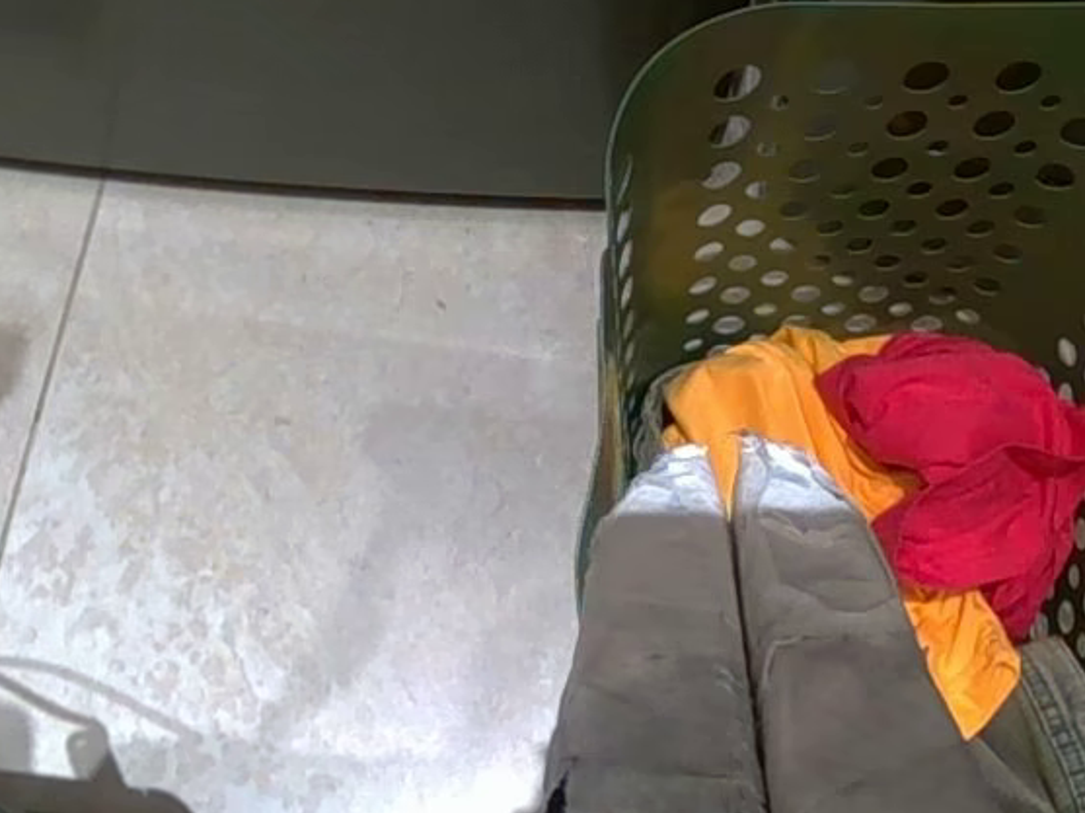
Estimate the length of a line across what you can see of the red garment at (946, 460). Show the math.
Actual size ≈ 13.4 cm
Endpoints: (823, 397), (1072, 526)
Apparent size = √((1072 - 823)² + (526 - 397)²) = 280 px
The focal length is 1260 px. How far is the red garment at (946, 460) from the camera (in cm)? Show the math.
Depth = focal length × actual size / apparent size = 1260 × 13.4 / 280 = 60.3 cm
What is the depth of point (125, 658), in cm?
68.6
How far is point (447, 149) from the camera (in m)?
0.705
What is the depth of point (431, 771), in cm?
67.8
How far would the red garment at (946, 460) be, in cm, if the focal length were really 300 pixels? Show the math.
Depth = focal length × actual size / apparent size = 300 × 13.4 / 280 = 14.4 cm
